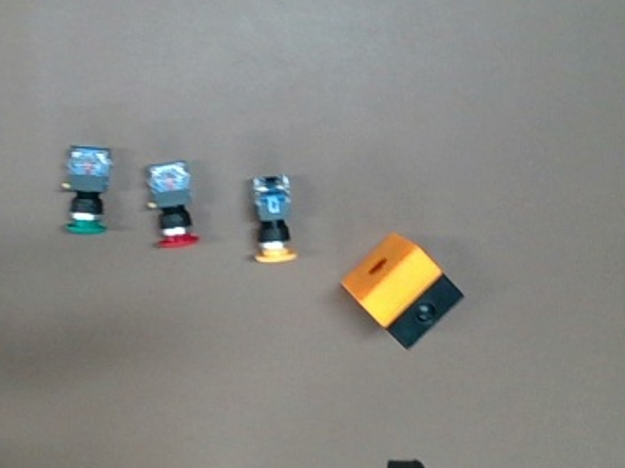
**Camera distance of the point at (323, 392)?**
Approximately 69.5cm

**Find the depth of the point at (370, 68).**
Approximately 64.1cm

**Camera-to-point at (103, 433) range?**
Approximately 65.7cm

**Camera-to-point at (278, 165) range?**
Approximately 64.2cm

